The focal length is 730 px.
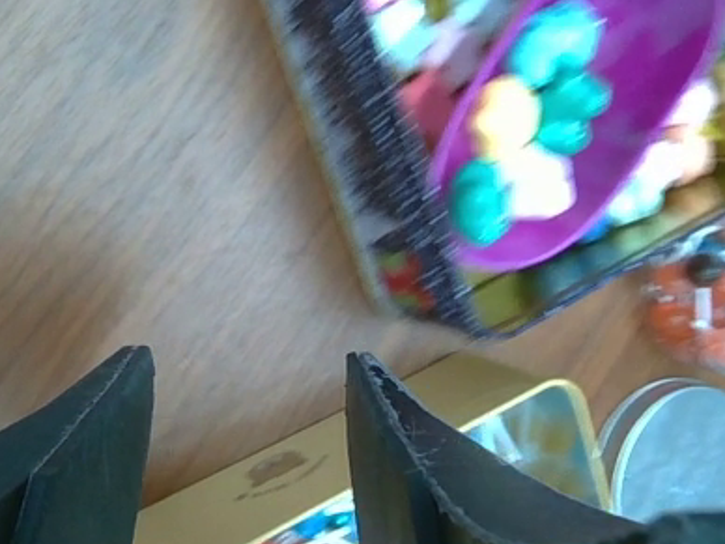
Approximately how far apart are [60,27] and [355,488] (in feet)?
0.530

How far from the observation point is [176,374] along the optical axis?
23.0 cm

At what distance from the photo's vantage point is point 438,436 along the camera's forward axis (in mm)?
100

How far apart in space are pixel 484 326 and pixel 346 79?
81 millimetres

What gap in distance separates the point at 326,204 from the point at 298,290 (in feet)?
0.101

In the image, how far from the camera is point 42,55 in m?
0.203

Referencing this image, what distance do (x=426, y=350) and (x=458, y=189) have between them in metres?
0.078

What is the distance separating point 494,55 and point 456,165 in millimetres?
33

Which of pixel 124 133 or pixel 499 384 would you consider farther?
pixel 499 384

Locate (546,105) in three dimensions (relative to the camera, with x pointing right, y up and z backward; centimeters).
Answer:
(5.5, 5.0, -22.4)

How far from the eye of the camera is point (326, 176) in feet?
0.814

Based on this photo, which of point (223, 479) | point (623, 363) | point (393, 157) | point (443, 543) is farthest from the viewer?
point (623, 363)

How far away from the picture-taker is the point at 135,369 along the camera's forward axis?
0.125 m

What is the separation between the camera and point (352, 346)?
25.8 centimetres

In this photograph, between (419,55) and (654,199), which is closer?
(419,55)

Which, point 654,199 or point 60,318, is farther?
point 654,199

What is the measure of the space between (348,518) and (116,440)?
0.156 metres

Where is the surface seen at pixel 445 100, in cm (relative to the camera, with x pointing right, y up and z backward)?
(2.7, 5.6, -24.0)

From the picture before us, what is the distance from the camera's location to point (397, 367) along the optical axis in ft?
0.879

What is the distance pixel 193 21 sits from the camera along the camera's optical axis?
22.3cm

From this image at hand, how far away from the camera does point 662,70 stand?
23.5 cm

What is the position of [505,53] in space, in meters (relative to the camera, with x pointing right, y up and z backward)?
(0.042, 0.066, -0.221)

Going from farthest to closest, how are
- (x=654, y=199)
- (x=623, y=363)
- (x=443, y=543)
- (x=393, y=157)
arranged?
(x=623, y=363) → (x=654, y=199) → (x=393, y=157) → (x=443, y=543)
